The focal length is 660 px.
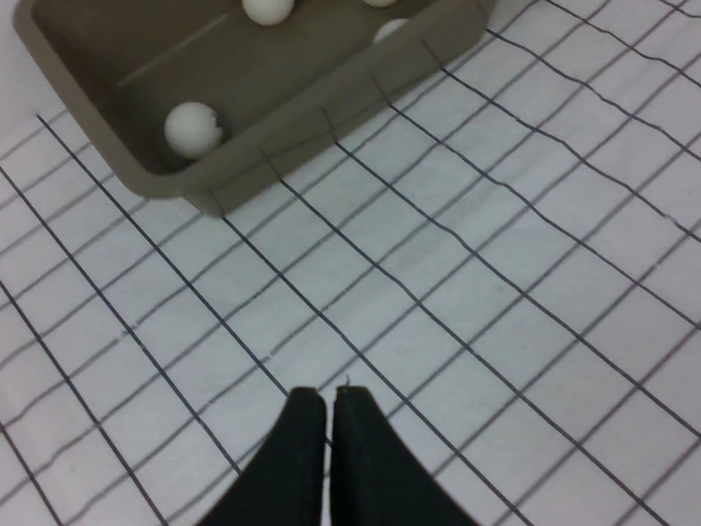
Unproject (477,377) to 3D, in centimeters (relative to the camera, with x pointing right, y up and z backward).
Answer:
(7.2, -6.5, -37.8)

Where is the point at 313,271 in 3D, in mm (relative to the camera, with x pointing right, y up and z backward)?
(-24, -5, -423)

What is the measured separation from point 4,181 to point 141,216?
0.410 feet

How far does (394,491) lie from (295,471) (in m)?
0.013

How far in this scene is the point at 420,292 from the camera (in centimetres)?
40.6

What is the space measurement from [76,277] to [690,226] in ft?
1.289

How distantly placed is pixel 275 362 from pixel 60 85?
222mm

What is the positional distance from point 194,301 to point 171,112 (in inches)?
5.49

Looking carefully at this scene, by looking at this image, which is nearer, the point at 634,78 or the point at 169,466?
the point at 169,466

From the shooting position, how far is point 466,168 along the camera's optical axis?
17.39 inches

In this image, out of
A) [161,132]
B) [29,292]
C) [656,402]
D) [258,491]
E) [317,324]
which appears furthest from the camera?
[161,132]

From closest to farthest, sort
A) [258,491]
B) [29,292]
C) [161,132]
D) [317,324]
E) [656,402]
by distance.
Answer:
[258,491] < [656,402] < [317,324] < [29,292] < [161,132]

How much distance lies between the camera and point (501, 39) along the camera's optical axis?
1.602ft

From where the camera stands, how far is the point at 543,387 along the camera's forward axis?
0.371 m

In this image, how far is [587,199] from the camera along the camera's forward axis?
1.375 ft

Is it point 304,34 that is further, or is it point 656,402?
point 304,34

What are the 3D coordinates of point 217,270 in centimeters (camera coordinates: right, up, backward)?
(-8.8, -0.5, -43.4)

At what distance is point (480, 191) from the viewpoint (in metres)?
0.433

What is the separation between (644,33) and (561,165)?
4.83 inches

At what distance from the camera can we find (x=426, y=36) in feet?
1.407

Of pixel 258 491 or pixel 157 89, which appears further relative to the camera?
pixel 157 89

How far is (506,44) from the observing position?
0.485m

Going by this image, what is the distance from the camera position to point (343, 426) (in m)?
0.099
